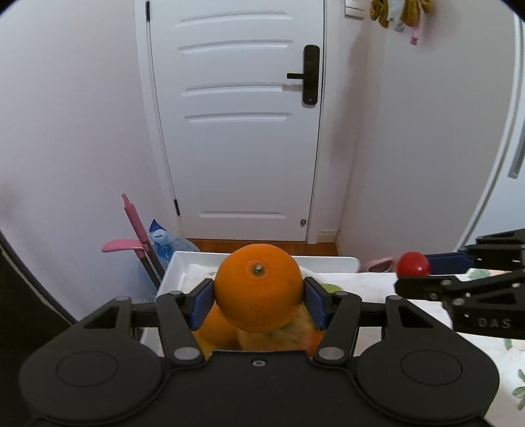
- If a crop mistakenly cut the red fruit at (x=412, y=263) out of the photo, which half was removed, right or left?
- right
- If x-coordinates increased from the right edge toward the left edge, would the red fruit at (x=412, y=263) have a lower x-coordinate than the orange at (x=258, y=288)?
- yes
